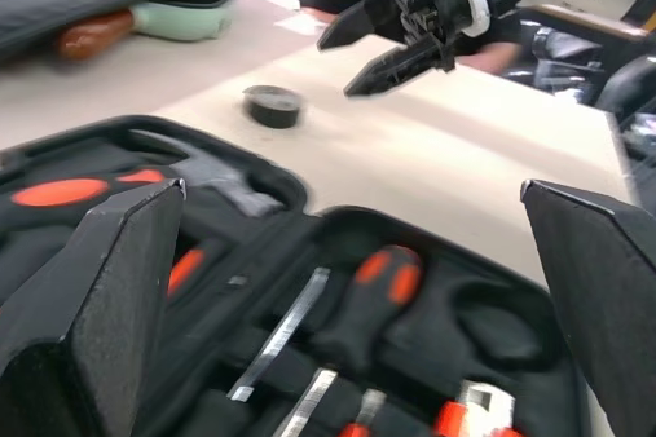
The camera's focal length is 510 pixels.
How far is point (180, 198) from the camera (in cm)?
10.5
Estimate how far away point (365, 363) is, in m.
0.203
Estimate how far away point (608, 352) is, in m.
0.074
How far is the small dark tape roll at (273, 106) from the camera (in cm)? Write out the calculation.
Actual span ≈ 5.0 cm
Edges: (244, 102), (300, 111)
Span in pixels = sqrt((300 - 244)^2 + (111 - 102)^2) = 57 px
Distance = focal length * actual span / span in pixels = 510 * 5.0 / 57 = 44.7 cm
